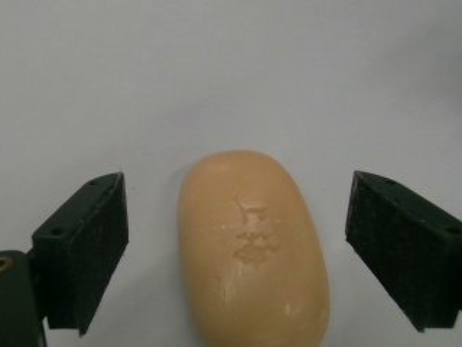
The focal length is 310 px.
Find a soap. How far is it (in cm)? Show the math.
Position in the image: (250, 250)
Edges: (180, 258), (318, 243)
Span in the image = √((318 - 180)² + (258 - 243)²) = 139 px
Real span ≈ 5.5 cm
Depth = focal length × real span / span in the image = 310 × 5.5 / 139 = 12.3 cm
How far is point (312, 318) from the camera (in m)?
0.11
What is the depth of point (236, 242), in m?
0.12
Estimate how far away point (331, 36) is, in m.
0.23
